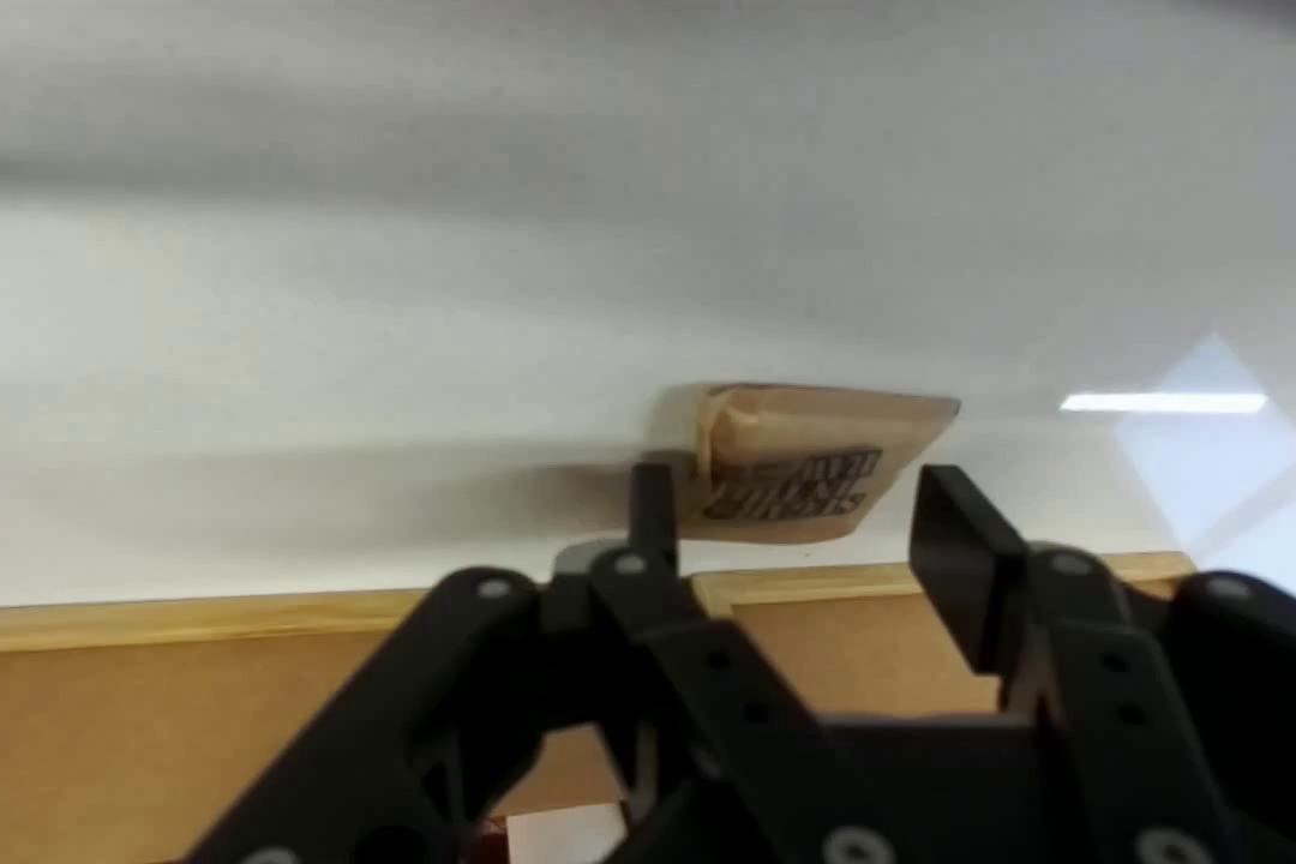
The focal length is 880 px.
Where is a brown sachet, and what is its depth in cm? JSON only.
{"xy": [816, 433], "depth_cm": 16.4}
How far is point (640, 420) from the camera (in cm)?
16.4
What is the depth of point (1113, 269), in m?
0.154
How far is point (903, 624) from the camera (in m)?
0.228
